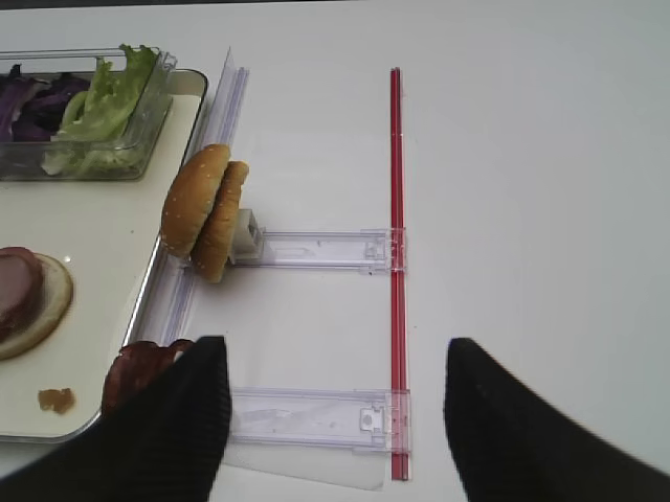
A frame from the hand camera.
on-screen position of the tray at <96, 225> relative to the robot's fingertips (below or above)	Above.
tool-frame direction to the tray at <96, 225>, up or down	Down.
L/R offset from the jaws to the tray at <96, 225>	Left by 20 centimetres.
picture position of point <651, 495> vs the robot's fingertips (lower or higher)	Lower.
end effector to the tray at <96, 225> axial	31 centimetres.
